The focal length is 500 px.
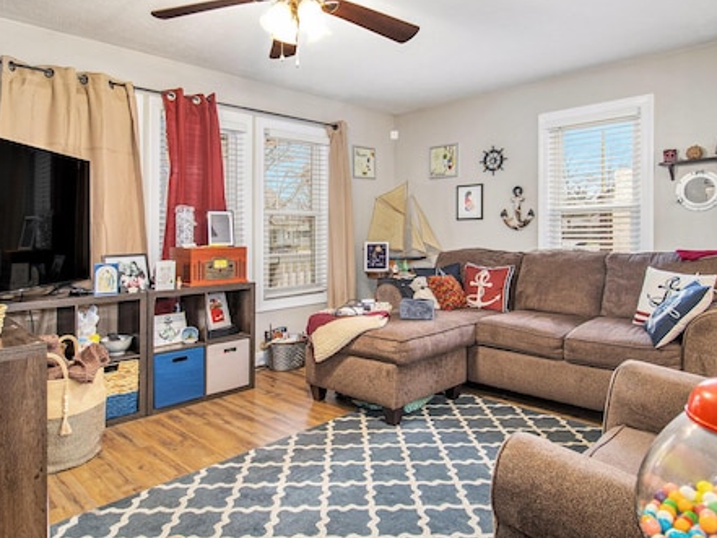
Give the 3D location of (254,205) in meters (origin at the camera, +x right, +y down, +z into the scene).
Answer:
(-0.86, -0.53, 4.08)

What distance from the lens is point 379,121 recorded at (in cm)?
517

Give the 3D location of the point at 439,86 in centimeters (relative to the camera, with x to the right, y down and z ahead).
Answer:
(70, -159, 430)

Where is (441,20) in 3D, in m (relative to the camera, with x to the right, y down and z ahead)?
(0.49, -1.49, 2.94)

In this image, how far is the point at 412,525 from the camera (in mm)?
1989

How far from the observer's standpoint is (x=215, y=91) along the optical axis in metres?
3.81

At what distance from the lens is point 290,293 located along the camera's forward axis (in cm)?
442

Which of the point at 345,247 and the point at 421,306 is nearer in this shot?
the point at 421,306

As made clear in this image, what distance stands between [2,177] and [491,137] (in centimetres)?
376

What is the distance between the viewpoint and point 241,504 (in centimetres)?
211

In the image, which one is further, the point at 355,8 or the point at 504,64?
the point at 504,64

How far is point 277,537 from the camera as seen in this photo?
190 cm

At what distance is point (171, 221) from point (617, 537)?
3203mm

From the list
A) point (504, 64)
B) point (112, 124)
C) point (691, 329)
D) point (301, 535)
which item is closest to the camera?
point (301, 535)

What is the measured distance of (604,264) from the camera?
12.1 feet

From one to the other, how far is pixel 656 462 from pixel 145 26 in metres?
3.32

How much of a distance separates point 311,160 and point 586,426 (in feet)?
9.88

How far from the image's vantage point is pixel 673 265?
130 inches

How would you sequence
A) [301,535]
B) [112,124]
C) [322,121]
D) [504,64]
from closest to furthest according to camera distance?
[301,535] < [112,124] < [504,64] < [322,121]

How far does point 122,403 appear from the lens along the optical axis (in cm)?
297

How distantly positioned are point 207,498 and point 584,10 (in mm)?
3208

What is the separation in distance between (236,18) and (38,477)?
2.49 meters

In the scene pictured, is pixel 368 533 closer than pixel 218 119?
Yes
